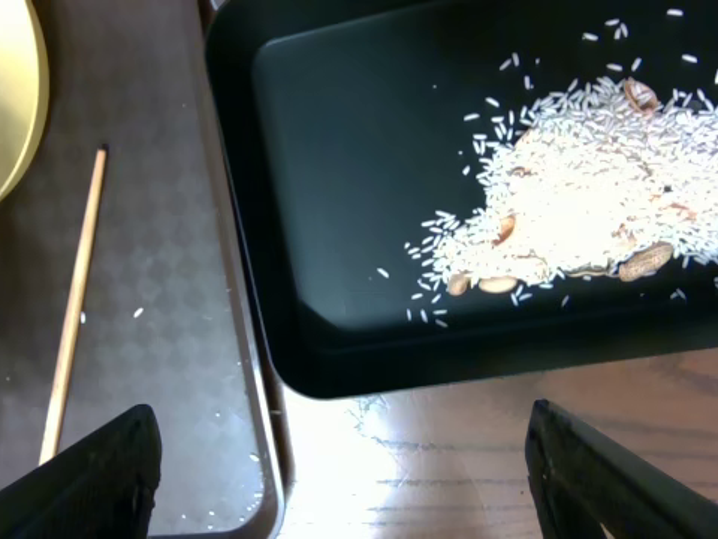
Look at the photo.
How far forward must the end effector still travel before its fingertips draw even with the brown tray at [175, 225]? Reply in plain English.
Measured along the approach axis, the fingertips are short of the brown tray at [175, 225] by 17.8 centimetres.
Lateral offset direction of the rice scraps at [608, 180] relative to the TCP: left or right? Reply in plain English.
Measured against the claw, the rice scraps at [608, 180] lies right.
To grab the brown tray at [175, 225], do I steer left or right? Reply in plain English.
The brown tray at [175, 225] is positioned to the gripper's left.
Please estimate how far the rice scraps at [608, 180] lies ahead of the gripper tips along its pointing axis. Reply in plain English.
Depth-wise, along the approach, the rice scraps at [608, 180] lies in front of the fingers by 16.1 centimetres.
